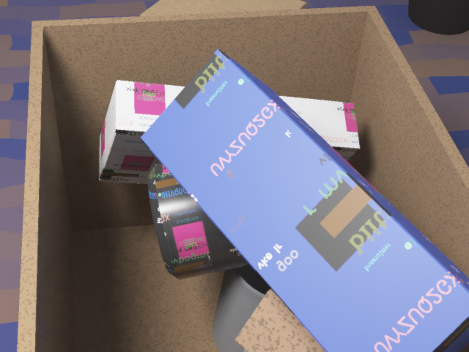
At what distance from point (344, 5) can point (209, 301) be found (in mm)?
533

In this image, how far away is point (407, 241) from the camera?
356mm

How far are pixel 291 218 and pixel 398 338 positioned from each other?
0.079 m

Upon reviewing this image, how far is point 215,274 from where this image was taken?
0.662 meters

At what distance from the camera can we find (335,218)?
37.4cm

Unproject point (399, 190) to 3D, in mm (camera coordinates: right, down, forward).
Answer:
(119, 10, 545)

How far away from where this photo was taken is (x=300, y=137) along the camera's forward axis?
391 mm

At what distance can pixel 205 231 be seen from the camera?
0.486 m

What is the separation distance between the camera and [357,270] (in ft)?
1.195

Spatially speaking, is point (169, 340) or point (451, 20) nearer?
point (169, 340)

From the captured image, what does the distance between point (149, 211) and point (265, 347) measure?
273 millimetres

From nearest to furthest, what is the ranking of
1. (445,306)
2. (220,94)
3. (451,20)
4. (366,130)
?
(445,306)
(220,94)
(366,130)
(451,20)

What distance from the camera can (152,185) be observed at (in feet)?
1.633

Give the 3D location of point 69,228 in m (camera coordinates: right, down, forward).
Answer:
(-0.143, 0.045, 0.652)

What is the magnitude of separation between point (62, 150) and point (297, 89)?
200 mm

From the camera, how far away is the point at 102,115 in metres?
0.606

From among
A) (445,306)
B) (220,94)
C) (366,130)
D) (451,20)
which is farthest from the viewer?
(451,20)

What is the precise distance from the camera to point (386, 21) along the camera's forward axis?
0.992m

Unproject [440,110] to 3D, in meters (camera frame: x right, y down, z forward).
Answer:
(0.234, -0.075, 0.857)

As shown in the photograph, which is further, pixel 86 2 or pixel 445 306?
pixel 86 2

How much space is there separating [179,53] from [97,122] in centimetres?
9.0

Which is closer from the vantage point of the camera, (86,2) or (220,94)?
(220,94)
